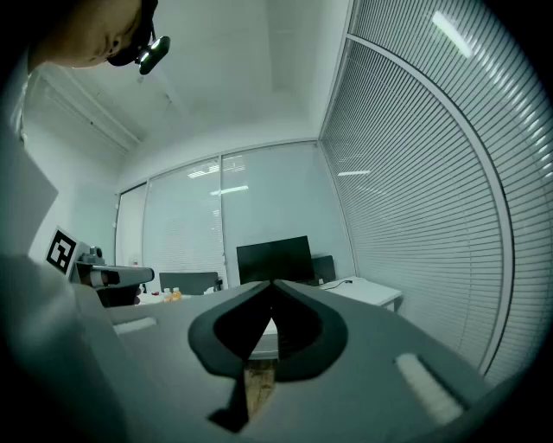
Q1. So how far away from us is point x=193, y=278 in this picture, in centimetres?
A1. 104.1 cm

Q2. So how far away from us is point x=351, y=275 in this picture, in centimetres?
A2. 103.0 cm

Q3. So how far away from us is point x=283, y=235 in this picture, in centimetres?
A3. 114.4 cm

